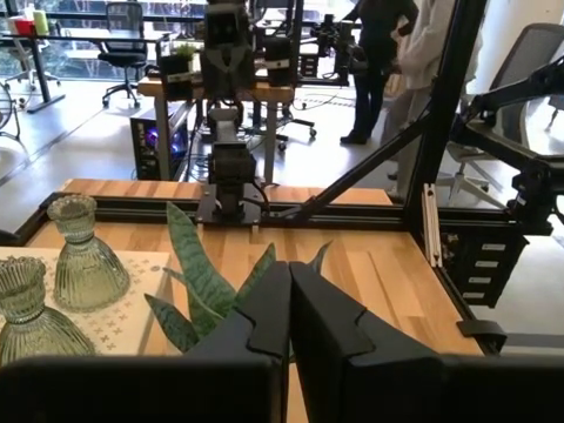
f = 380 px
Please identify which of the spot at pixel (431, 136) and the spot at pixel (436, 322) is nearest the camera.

the spot at pixel (436, 322)

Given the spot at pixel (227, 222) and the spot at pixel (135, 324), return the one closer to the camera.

the spot at pixel (135, 324)

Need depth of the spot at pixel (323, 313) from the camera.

7.4 cm

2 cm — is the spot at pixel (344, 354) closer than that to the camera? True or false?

false

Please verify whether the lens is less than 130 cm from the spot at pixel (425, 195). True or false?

true

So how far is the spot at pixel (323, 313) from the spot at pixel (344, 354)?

1.4 cm

